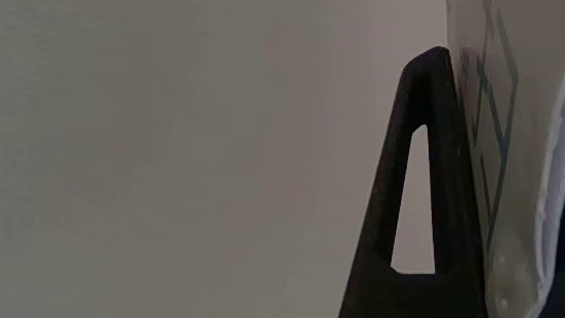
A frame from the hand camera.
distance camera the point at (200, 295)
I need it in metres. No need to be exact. 0.27 metres
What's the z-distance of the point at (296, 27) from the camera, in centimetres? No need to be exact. 20 centimetres
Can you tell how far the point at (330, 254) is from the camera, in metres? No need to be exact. 0.28 metres
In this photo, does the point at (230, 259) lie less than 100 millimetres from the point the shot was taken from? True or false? false
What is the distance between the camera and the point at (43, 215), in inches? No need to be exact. 9 inches
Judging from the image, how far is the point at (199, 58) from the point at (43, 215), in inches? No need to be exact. 3 inches
